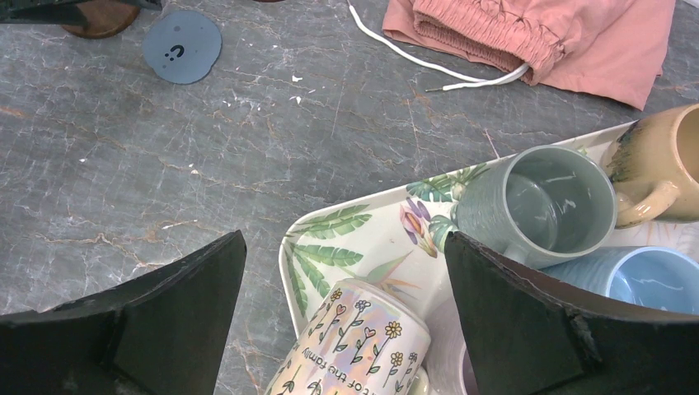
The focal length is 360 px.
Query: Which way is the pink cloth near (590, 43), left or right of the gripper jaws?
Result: right
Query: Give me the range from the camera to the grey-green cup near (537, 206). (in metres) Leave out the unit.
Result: 0.341
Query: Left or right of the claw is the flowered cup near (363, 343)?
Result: right
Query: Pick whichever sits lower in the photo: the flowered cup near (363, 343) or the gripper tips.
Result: the flowered cup near (363, 343)
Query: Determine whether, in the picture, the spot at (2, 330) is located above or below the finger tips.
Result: below
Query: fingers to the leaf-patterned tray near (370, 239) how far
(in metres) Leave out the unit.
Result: 0.194
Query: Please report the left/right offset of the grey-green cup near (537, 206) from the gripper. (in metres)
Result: right by 0.185
